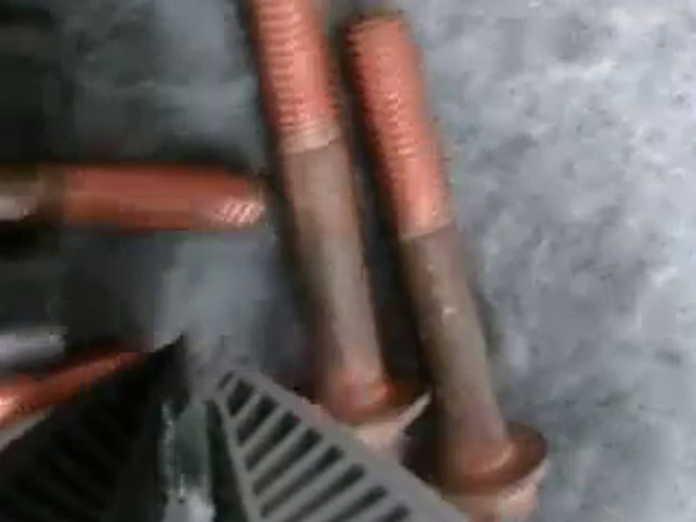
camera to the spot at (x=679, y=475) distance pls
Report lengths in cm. 17.7
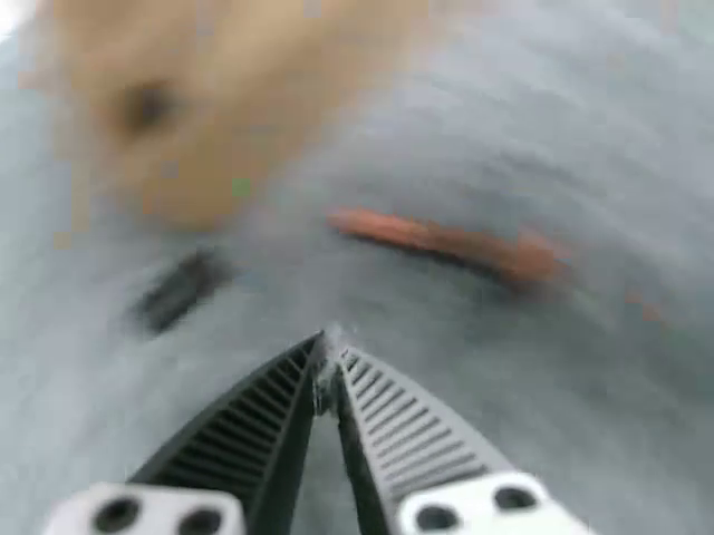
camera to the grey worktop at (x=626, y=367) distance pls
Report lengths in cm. 14.0
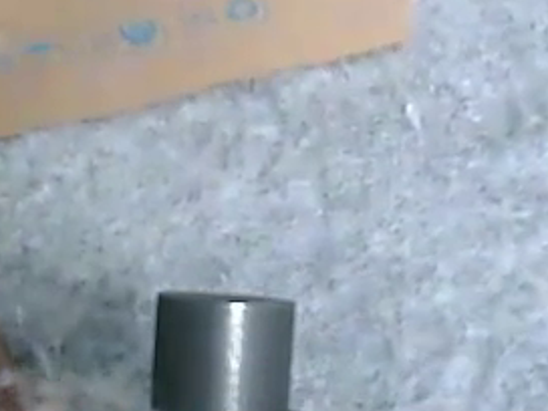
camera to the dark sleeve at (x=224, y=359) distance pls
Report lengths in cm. 11.9
